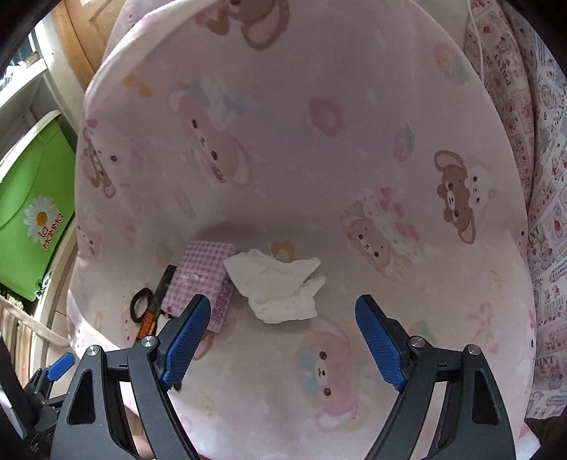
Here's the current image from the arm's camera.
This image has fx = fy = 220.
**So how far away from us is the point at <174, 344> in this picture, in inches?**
About 2.7 inches from the camera.

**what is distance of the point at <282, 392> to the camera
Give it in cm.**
That's 12.8 centimeters.

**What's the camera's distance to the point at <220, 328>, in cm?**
16.7 centimeters or so.

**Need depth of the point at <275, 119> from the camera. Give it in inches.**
Roughly 4.6 inches from the viewpoint.

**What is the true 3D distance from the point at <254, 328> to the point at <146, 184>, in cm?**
Approximately 17.2 centimeters.

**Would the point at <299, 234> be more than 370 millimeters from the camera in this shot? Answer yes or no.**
No

